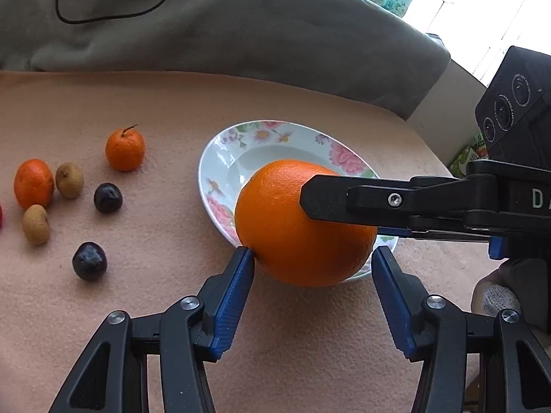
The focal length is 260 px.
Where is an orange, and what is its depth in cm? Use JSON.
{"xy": [284, 229], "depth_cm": 10.7}
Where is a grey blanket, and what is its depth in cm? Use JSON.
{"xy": [190, 19], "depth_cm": 23.8}
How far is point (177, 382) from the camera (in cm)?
4.2
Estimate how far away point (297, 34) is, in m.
0.320
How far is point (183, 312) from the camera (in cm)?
6.8
